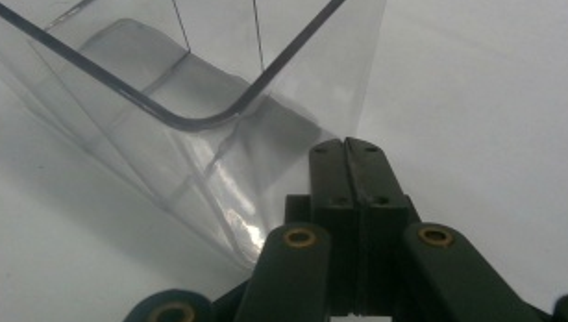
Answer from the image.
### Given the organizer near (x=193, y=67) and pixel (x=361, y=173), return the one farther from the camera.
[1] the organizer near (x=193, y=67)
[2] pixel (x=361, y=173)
[1] the organizer near (x=193, y=67)

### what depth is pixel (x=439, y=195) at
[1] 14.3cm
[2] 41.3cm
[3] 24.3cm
[1] 14.3cm

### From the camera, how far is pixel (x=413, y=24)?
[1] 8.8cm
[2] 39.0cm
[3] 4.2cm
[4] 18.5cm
[4] 18.5cm

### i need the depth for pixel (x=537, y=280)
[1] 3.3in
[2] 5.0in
[2] 5.0in

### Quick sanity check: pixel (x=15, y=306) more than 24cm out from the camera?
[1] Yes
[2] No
[2] No

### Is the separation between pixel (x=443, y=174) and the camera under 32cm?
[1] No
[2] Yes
[2] Yes

